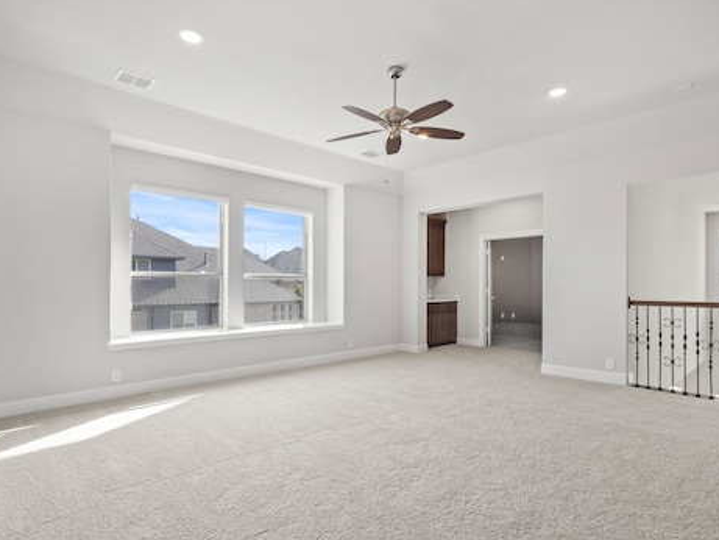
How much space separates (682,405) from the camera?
13.5ft

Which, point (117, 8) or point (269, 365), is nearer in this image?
point (117, 8)

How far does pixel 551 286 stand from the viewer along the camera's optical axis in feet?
18.1

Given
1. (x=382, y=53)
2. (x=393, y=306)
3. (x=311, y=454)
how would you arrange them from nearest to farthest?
(x=311, y=454), (x=382, y=53), (x=393, y=306)

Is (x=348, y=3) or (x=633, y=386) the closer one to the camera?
(x=348, y=3)

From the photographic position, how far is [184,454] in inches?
112

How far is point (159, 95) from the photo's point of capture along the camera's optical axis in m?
4.26

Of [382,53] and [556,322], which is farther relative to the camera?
[556,322]

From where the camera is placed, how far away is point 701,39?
10.7ft

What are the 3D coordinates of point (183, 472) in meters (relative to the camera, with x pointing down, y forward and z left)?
(1.23, 2.58, 1.07)

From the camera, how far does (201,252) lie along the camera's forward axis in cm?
535

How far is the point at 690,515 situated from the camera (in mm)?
2099

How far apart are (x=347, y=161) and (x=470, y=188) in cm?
185

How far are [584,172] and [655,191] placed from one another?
1298mm

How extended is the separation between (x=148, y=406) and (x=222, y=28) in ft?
10.6

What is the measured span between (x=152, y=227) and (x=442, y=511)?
14.2 feet

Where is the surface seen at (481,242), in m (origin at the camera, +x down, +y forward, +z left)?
(-0.50, 8.25, -2.29)

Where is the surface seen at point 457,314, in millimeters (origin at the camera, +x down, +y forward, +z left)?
(885, 8502, -1925)

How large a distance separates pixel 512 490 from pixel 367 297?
15.2ft

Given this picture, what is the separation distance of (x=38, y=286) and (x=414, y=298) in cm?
509

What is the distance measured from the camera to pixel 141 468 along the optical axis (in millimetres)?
2619

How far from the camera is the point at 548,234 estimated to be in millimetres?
5577

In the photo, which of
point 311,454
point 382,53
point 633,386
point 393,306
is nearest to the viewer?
point 311,454
